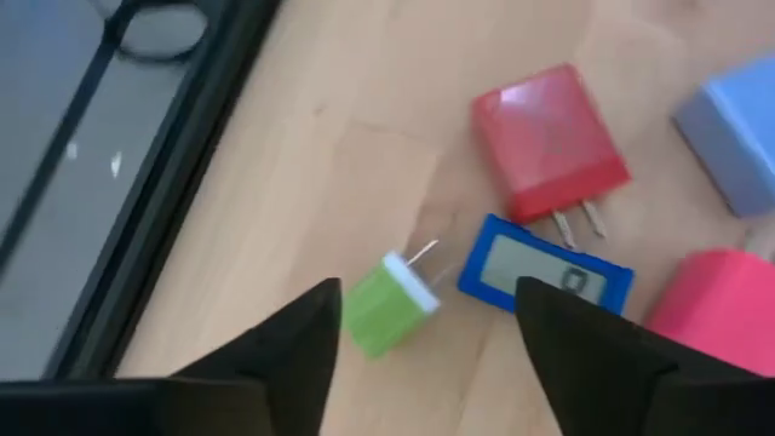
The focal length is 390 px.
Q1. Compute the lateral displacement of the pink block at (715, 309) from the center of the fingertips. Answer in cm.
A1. Right: 9.8 cm.

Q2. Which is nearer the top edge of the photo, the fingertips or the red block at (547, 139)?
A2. The red block at (547, 139).

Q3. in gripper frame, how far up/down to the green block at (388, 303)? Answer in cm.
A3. Down: 2.2 cm.

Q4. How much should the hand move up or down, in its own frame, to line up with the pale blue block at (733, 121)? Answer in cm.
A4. Up: 4.1 cm.

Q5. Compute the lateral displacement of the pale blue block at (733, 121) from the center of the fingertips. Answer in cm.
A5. Right: 12.0 cm.

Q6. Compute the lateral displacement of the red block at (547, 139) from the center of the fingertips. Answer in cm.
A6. Right: 5.0 cm.

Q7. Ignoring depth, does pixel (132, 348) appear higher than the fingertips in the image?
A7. No.

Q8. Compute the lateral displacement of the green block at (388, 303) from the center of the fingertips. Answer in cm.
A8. Left: 1.1 cm.

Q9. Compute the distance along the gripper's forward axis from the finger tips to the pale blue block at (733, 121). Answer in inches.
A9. Approx. 2.2 in.

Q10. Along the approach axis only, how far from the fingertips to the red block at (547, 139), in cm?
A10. Approx. 5.6 cm.

